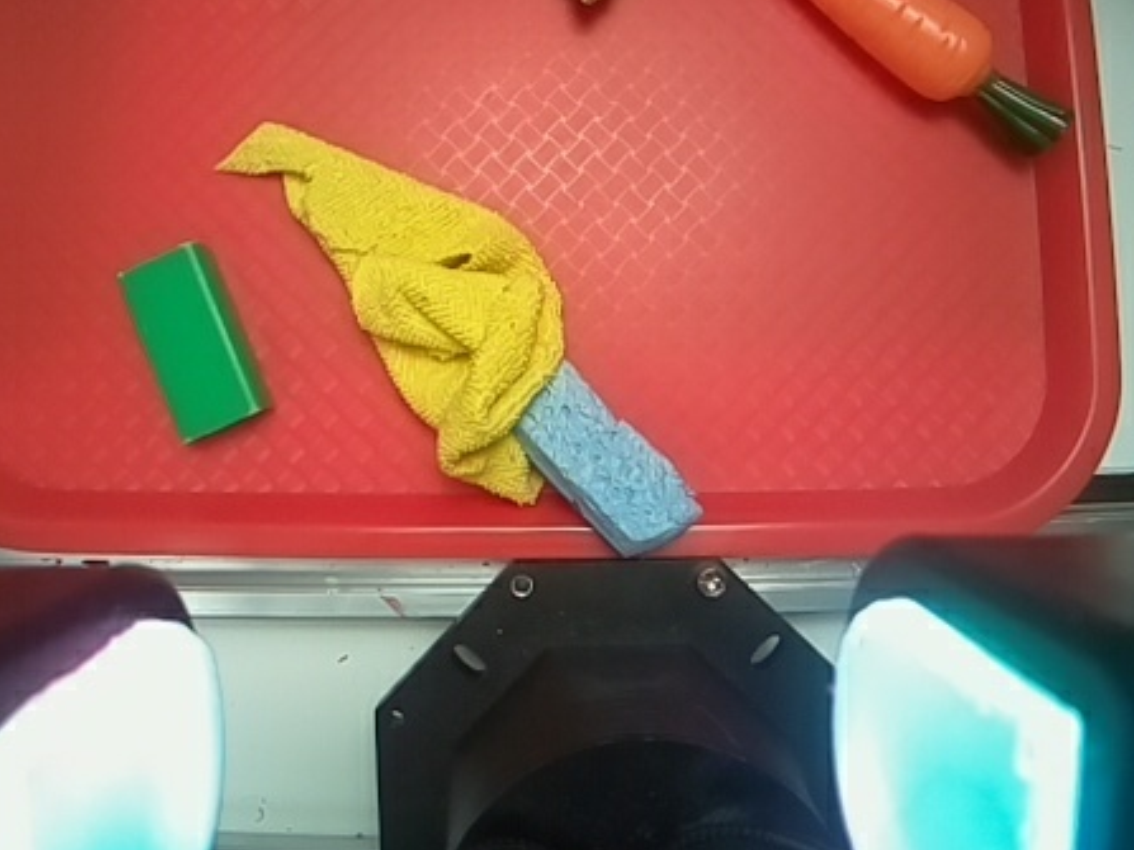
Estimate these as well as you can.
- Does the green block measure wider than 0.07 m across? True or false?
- False.
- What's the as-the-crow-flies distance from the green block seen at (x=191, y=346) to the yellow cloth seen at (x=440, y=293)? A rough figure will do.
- About 0.08 m.
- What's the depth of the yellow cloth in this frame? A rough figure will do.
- About 0.26 m.
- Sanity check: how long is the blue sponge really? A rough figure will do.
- About 0.06 m.
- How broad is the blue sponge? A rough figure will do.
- About 0.03 m.
